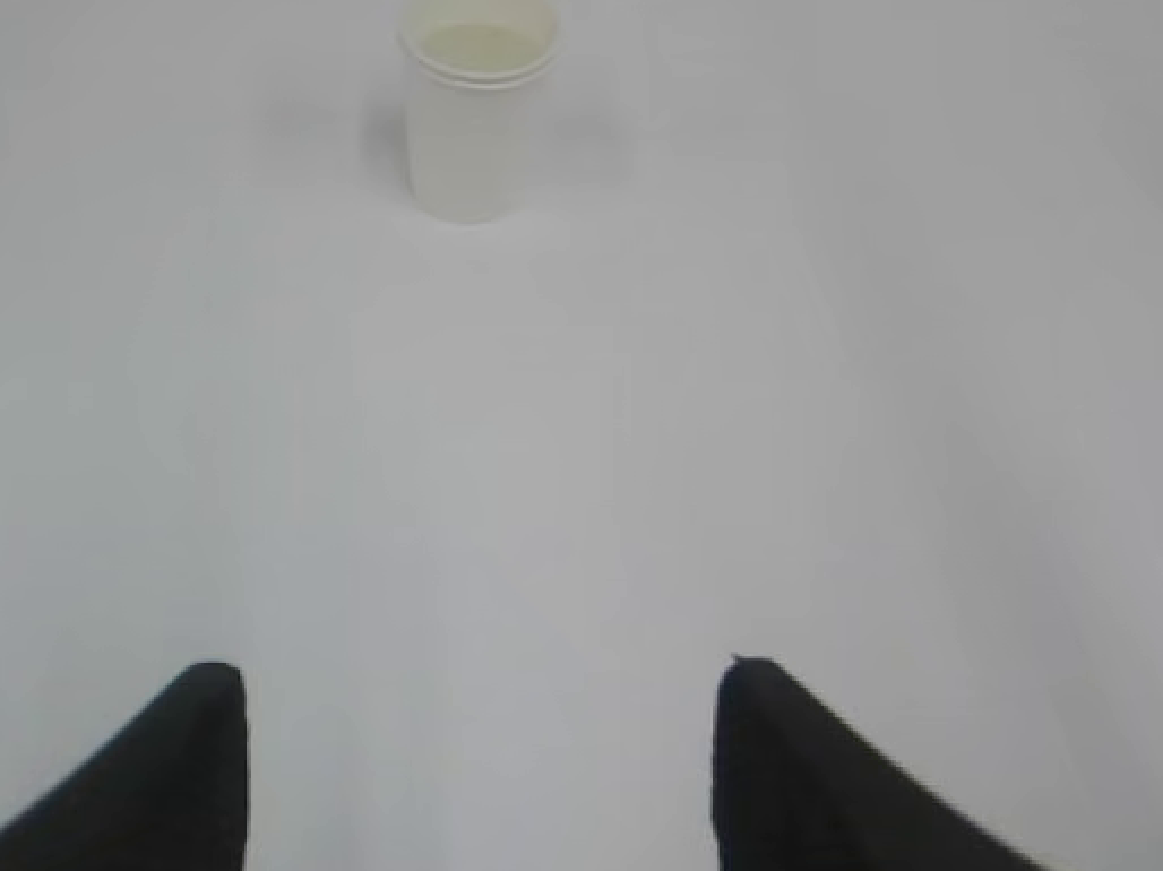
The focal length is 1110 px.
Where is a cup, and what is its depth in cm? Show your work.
Position in the image: (478, 35)
Edges: (408, 98), (532, 98)
Span in the image = 532 - 408 = 124 px
Actual span ≈ 5.4 cm
Depth = focal length · actual span / span in the image = 1110 · 5.4 / 124 = 48.3 cm
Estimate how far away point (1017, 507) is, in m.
0.452
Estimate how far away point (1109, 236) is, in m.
0.557
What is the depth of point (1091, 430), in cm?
47.9
